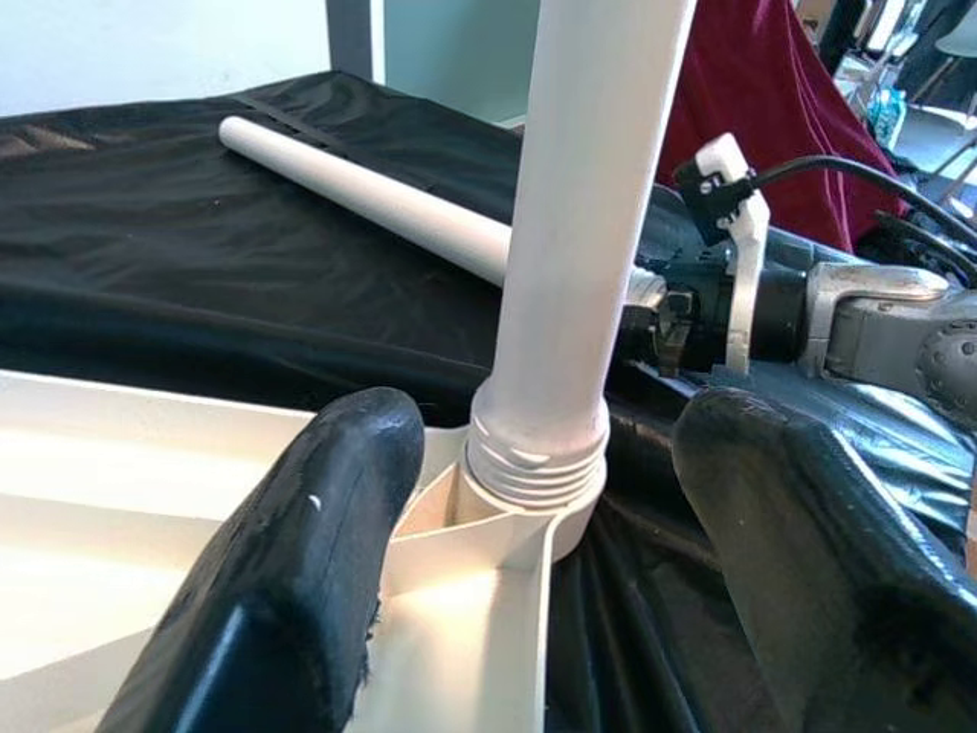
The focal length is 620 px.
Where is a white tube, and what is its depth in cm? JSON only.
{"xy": [608, 57], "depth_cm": 13.8}
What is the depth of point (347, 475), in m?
0.072
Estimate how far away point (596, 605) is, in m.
0.215
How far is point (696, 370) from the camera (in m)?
0.304
